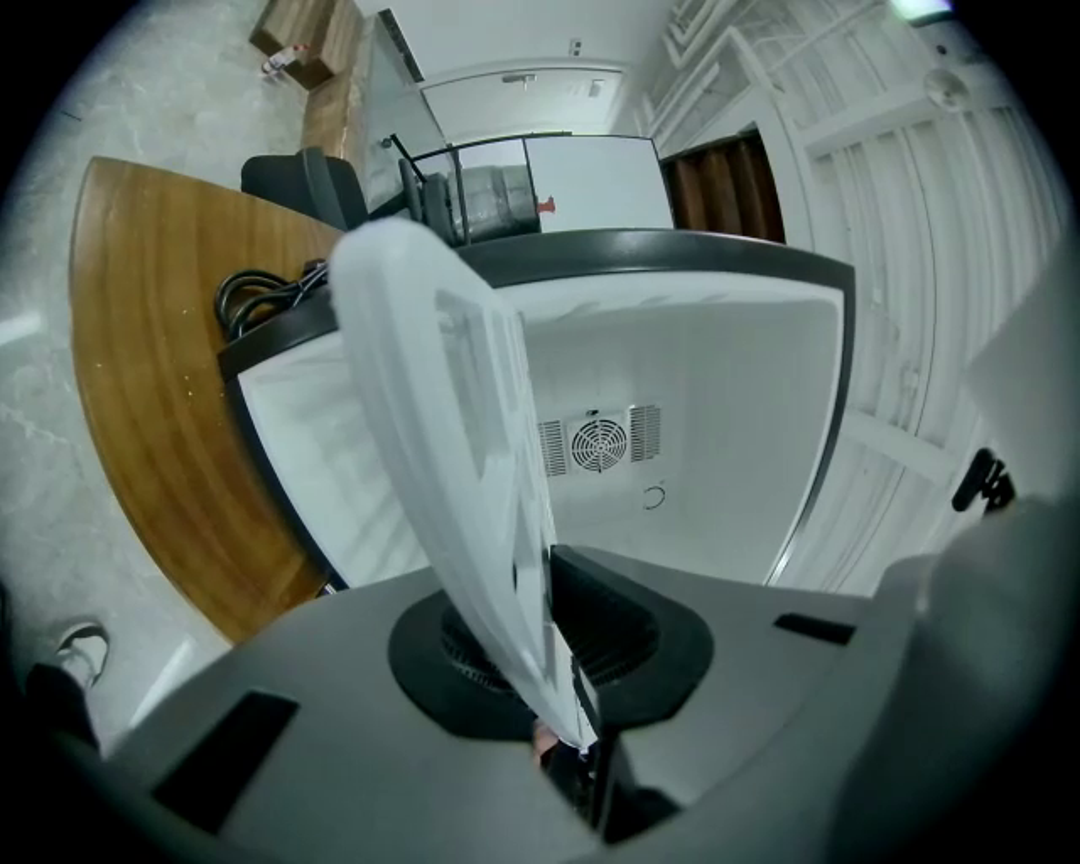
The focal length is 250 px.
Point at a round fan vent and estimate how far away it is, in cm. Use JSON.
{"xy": [598, 446], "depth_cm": 36.0}
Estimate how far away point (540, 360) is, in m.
0.318
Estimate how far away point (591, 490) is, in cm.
39.0
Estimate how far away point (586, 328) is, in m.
0.306
